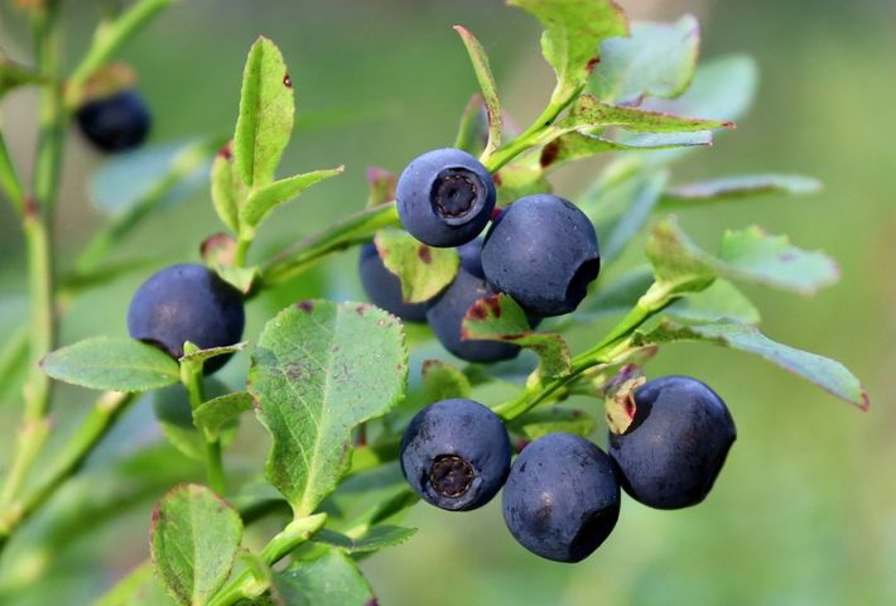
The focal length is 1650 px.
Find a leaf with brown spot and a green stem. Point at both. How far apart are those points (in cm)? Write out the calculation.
Leaf with brown spot: pixel (322, 389), depth ≈ 10.1 cm
Green stem: pixel (589, 356), depth ≈ 10.3 cm
Offset in the image plane ≈ 1.7 cm
Depth offset = 10.3 - 10.1 = 0.2 cm
Straight-line distance = sqrt(offset in the image plane^2 + depth offset^2) = sqrt(1.7^2 + 0.2^2) = 1.7 cm
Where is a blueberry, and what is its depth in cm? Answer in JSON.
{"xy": [673, 442], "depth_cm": 10.2}
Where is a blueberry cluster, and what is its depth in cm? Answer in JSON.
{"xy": [572, 465], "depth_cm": 10.1}
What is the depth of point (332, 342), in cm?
10.2
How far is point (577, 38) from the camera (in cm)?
10.3
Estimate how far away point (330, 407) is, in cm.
10.1
